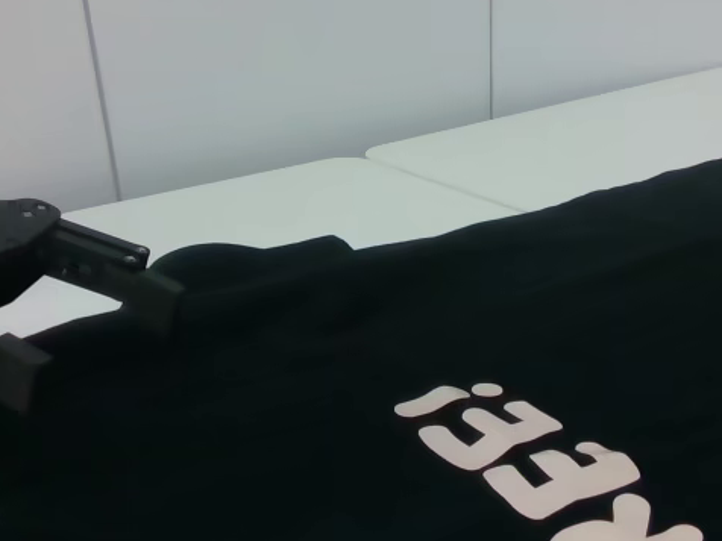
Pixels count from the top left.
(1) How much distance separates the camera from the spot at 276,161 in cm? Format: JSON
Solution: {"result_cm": 88.5}
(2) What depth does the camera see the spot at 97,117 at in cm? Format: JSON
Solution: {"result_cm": 79.7}
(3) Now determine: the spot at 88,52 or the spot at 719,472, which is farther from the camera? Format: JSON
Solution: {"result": "spot at 88,52"}
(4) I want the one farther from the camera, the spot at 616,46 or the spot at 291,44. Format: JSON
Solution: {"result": "spot at 616,46"}
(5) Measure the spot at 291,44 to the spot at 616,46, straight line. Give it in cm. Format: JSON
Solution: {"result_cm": 38.6}
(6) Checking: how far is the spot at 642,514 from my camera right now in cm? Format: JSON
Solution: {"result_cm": 33.1}
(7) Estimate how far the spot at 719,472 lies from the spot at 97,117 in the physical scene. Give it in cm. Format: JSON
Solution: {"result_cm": 61.1}
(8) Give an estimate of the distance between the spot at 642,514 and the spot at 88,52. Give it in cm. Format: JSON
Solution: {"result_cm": 61.8}
